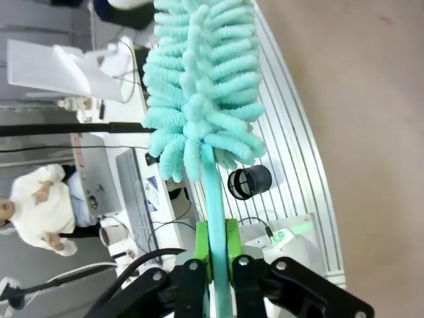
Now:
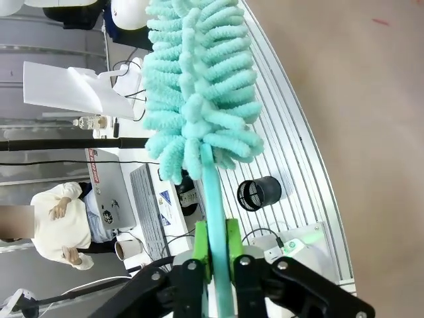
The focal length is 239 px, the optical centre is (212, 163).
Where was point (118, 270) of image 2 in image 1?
[102, 256]
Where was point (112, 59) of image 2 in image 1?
[98, 37]
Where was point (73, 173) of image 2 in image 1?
[56, 155]
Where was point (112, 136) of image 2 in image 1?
[98, 118]
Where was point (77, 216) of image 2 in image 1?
[61, 200]
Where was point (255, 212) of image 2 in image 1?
[244, 201]
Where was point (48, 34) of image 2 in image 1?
[34, 13]
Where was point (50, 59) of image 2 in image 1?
[36, 38]
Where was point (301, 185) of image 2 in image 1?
[291, 175]
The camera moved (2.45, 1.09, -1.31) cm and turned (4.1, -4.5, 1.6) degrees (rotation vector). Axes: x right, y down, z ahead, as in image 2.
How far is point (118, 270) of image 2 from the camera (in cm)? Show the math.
In image 1: (102, 256)
Lens distortion: too large to triangulate
Depth by eye ≈ 220.6 cm
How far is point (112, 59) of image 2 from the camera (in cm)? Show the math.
In image 1: (98, 37)
Lens distortion: too large to triangulate
Depth by eye ≈ 293.3 cm
